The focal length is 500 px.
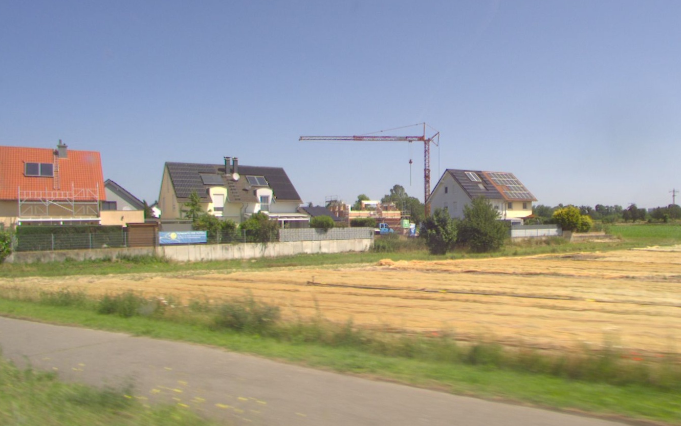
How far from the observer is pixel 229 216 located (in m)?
60.6

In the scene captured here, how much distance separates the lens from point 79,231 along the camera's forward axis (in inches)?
1726

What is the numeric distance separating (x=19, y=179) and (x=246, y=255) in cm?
2222

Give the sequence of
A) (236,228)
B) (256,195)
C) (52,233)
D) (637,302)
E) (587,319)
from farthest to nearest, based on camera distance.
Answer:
(256,195)
(236,228)
(52,233)
(637,302)
(587,319)

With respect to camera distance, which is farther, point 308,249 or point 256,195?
point 256,195

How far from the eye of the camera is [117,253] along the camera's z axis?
44.6m

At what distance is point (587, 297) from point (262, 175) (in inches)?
2111

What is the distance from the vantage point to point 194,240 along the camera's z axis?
47.4m

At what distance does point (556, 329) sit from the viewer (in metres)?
10.7

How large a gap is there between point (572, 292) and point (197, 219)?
39.5 m

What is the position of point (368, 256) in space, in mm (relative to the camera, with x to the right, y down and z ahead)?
(2942, 4250, 51407)

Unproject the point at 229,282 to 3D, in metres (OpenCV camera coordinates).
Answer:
(-5.34, 3.27, 25.27)

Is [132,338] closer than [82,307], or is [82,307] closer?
[132,338]

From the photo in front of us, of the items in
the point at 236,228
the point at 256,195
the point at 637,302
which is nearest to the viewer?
the point at 637,302

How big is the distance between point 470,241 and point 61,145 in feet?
147

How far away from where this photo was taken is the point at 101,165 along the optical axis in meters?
56.5

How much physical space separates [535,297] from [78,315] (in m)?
14.3

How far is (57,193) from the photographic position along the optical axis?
51381 millimetres

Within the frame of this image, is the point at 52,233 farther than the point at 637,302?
Yes

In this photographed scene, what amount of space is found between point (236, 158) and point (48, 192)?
67.9ft

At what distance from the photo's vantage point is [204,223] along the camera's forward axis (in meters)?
48.0

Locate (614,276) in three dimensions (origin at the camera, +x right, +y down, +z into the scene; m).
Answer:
(15.08, 3.33, 25.98)

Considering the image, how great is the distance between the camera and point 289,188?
6574cm
